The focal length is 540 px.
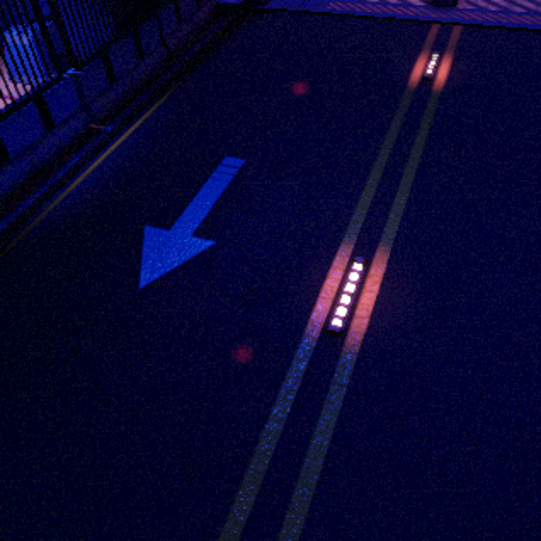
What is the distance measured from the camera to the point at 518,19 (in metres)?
11.5

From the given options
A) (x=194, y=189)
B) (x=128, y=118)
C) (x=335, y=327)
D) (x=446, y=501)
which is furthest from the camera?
(x=128, y=118)

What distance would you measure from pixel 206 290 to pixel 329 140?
3.65 m

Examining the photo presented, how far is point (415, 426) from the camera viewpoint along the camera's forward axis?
219 inches

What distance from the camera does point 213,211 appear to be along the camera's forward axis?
7.96m

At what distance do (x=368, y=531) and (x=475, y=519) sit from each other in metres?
0.93

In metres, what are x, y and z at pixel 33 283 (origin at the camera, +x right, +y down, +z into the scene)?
(-3.11, 0.12, 7.26)

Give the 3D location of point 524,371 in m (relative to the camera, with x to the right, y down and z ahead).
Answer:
(2.67, 1.01, 5.86)

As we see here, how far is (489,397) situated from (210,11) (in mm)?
10581

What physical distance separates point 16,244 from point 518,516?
22.6 ft

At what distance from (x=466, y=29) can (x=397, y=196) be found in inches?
243

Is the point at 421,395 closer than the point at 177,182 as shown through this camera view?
Yes

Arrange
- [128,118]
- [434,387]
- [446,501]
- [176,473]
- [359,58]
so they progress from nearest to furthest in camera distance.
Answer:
[446,501], [176,473], [434,387], [128,118], [359,58]

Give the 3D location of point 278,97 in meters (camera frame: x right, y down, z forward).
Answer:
(0.15, -3.35, 10.08)

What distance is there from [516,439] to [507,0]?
1134 cm

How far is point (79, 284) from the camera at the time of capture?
7179 millimetres

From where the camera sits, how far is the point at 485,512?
5.00 metres

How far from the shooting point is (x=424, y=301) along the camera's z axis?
6.56 m

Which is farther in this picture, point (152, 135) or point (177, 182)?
point (152, 135)

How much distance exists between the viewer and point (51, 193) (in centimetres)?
845

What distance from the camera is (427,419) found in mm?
5598

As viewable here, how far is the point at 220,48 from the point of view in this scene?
1176cm

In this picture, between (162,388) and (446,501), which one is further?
(162,388)
